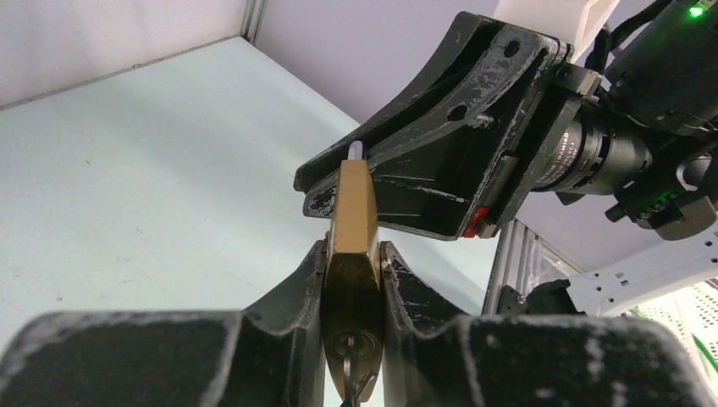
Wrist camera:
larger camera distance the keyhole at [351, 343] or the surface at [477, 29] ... The surface at [477, 29].
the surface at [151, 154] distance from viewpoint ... 498 millimetres.
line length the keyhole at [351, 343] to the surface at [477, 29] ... 152 millimetres.
